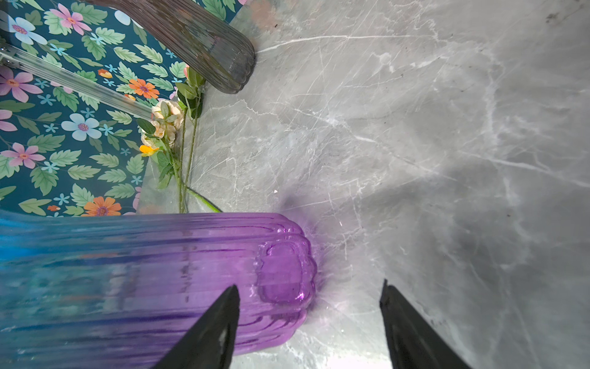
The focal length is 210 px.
In terms of distance to the camera, which is greater: the surface at <298, 156> or the surface at <445, 58>?
the surface at <298, 156>

I need the actual distance from the surface at <295, 188> to the surface at <445, 58>, not the on-screen one. Round it.
17 cm

Of the surface at <107, 165> and the surface at <295, 188>, which one is farther from the camera?
the surface at <107, 165>

Length of the straight line joining the surface at <298, 156> and the surface at <455, 97>? Round it.
15 cm

Compare the depth of the surface at <421, 69> and the surface at <526, 181>; which is closer to the camera?
the surface at <526, 181>

In the actual world, the surface at <421, 69> is how far from the surface at <107, 165>? Round it.
93 cm

Range to the surface at <455, 97>? Round it.
15 cm

